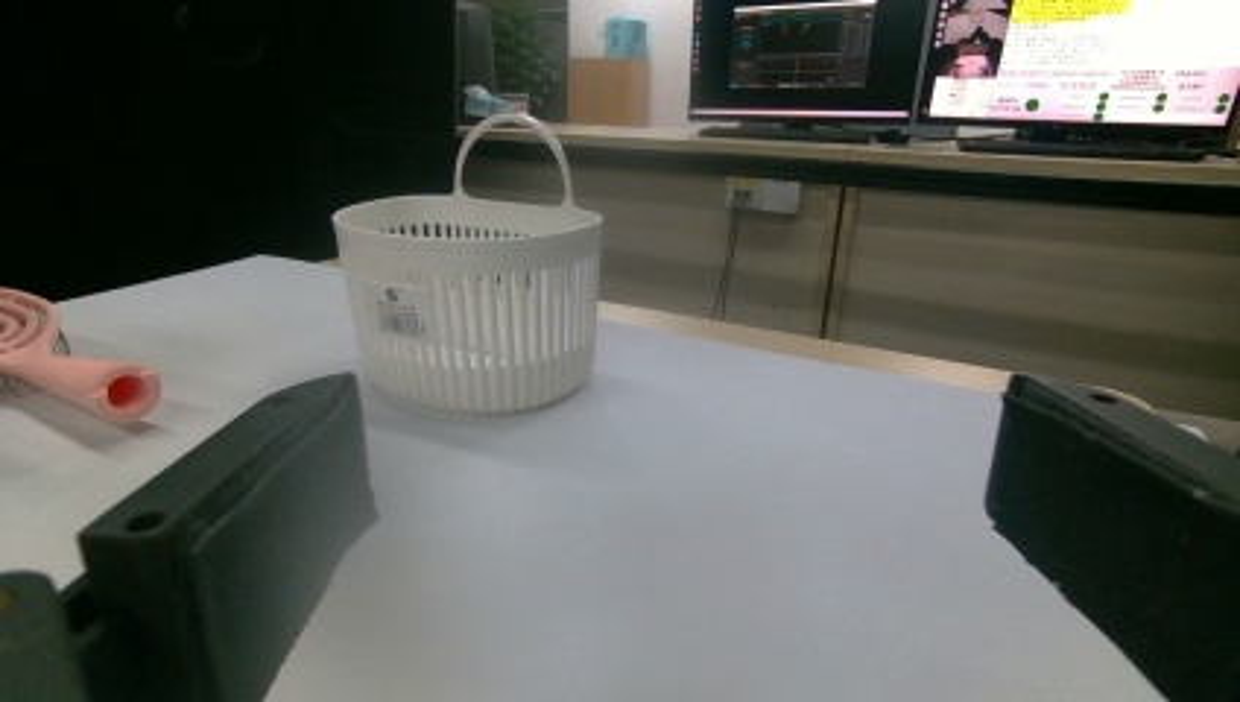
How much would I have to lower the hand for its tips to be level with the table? 4.7 inches
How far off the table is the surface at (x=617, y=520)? 0.0 inches
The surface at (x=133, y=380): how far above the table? 1.1 inches
